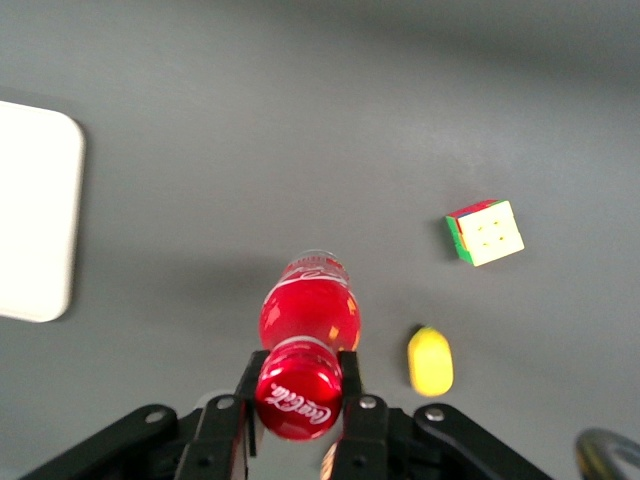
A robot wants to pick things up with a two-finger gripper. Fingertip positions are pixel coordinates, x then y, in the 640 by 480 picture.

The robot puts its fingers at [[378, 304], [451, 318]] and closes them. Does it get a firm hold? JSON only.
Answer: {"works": false, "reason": "misses"}

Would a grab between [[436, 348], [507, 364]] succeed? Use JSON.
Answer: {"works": false, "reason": "finger_hits_object"}

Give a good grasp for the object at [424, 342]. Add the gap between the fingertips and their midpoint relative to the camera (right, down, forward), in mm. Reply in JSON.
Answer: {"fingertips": [[398, 358], [455, 357]], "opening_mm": 62, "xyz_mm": [112, 128, 419]}

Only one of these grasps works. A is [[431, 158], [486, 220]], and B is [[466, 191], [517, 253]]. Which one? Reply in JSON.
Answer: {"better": "B", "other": "finger_hits_object"}

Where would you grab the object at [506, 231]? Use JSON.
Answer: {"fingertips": [[471, 193], [487, 265]]}

